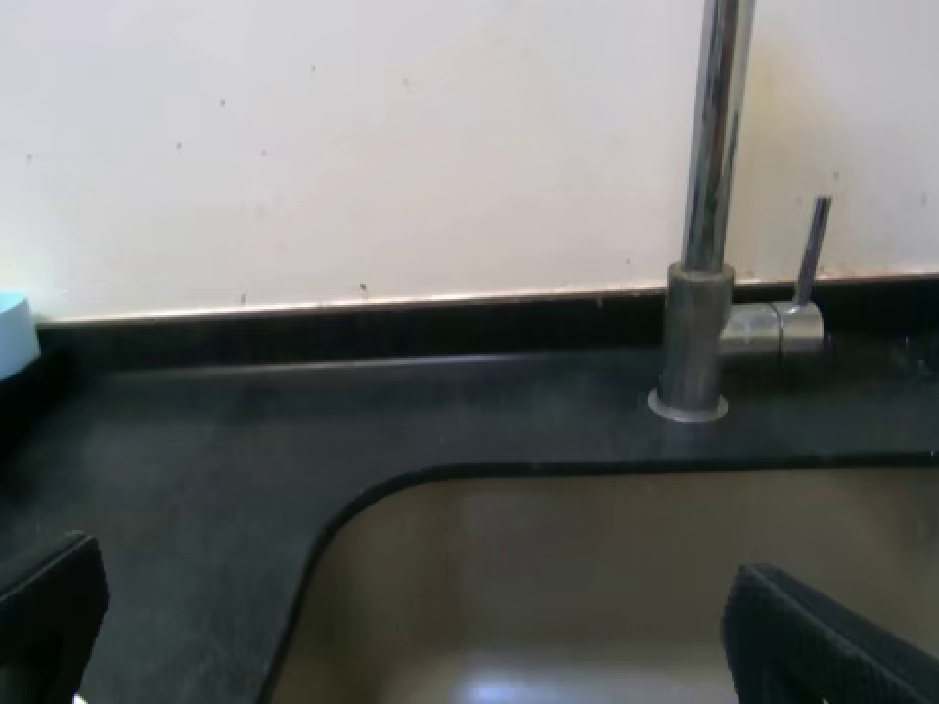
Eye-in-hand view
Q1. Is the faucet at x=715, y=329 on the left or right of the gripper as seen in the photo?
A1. right

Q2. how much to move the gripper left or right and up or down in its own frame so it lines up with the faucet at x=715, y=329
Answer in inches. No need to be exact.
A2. 7 right and 3 down

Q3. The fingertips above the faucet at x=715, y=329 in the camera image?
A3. no

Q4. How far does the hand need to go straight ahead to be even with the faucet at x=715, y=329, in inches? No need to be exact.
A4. 11

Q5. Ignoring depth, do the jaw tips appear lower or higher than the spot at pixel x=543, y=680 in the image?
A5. higher

